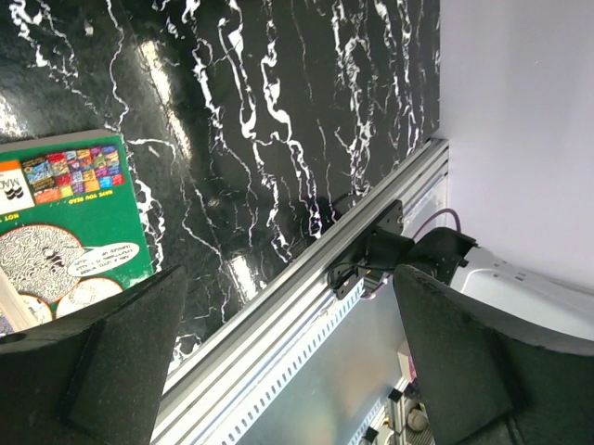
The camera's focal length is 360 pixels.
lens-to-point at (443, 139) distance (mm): 730
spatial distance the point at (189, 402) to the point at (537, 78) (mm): 676
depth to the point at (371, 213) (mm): 565
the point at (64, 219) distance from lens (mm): 227
